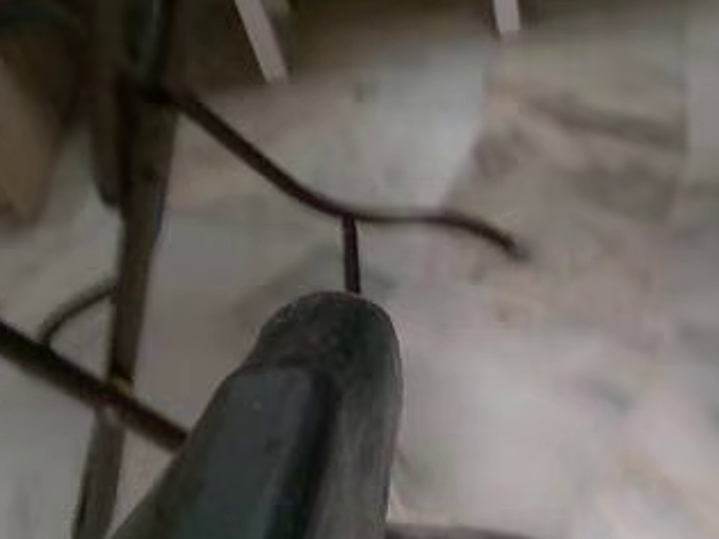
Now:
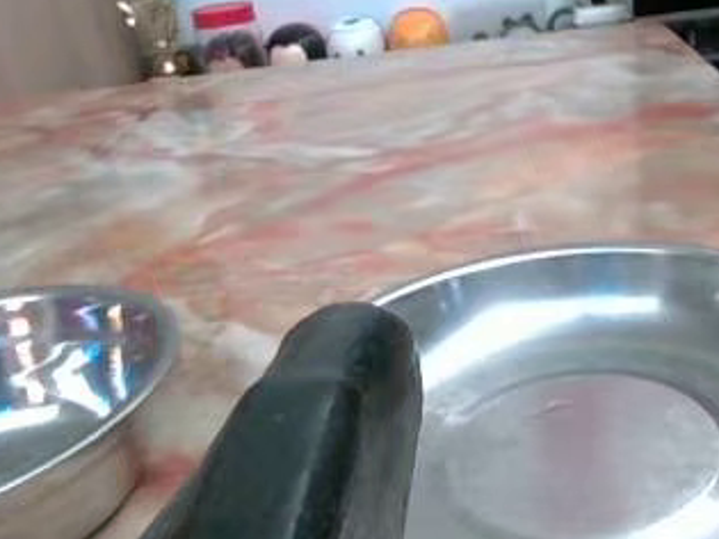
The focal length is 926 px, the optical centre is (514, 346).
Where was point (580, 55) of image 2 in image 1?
out of view
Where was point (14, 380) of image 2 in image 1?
out of view
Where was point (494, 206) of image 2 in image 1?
out of view
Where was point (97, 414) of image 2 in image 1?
out of view
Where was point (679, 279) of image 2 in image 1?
out of view
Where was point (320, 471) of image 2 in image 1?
on the gripper
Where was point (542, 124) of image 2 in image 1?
out of view
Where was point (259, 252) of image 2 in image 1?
out of view
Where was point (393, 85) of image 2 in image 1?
out of view
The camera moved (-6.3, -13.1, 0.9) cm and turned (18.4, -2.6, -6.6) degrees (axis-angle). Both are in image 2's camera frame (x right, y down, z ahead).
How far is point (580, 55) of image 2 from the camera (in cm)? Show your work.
In image 1: out of view, so can't triangulate
Depth by eye ≈ 84.6 cm
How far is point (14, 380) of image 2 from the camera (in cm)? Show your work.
In image 1: out of view, so can't triangulate
Depth by eye ≈ 30.7 cm
